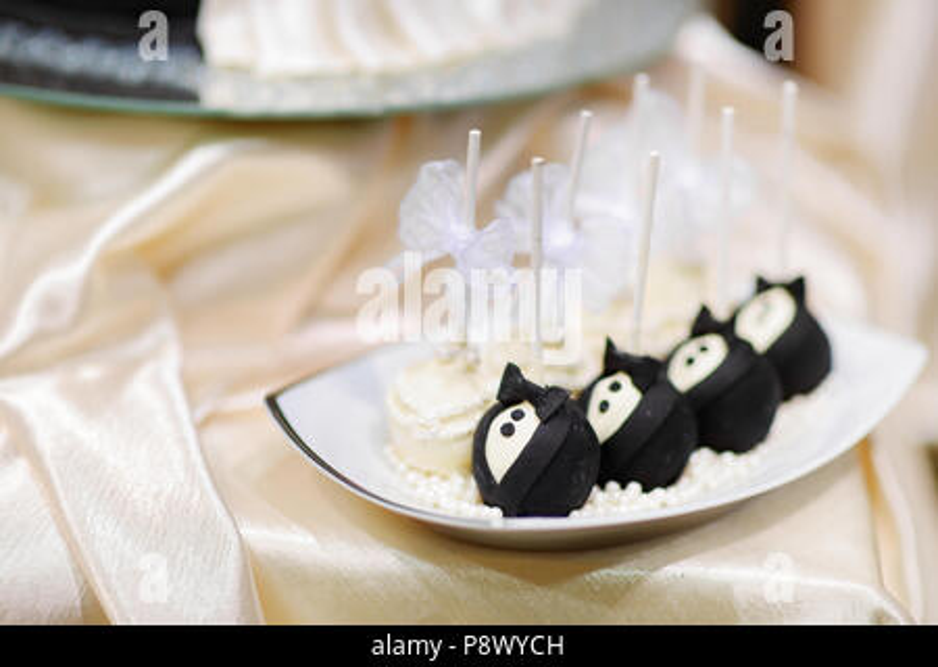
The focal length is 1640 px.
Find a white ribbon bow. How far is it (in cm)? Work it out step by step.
Location: (449, 221)
Edges: (411, 188), (507, 267)
Size in pixels = sqrt((507 - 411)^2 + (267 - 188)^2) = 124 px
Actual size ≈ 4.1 cm
Depth = focal length * actual size / size in pixels = 1640 * 4.1 / 124 = 54.2 cm
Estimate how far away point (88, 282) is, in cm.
65.1
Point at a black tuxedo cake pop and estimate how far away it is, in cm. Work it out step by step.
Location: (534, 451)
Edges: (511, 363), (549, 515)
Size in pixels = sqrt((549 - 511)^2 + (515 - 363)^2) = 157 px
Actual size ≈ 5.0 cm
Depth = focal length * actual size / size in pixels = 1640 * 5.0 / 157 = 52.2 cm
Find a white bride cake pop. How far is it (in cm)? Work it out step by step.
Location: (453, 372)
Edges: (436, 472), (474, 130)
Size in pixels = sqrt((474 - 436)^2 + (472 - 130)^2) = 344 px
Actual size ≈ 11.6 cm
Depth = focal length * actual size / size in pixels = 1640 * 11.6 / 344 = 55.3 cm
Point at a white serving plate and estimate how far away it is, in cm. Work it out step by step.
Location: (786, 453)
Edges: (305, 453), (905, 390)
Size in pixels = sqrt((905 - 305)^2 + (453 - 390)^2) = 603 px
Actual size ≈ 21.5 cm
Depth = focal length * actual size / size in pixels = 1640 * 21.5 / 603 = 58.5 cm
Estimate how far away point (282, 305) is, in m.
0.693
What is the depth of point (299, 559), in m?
0.549
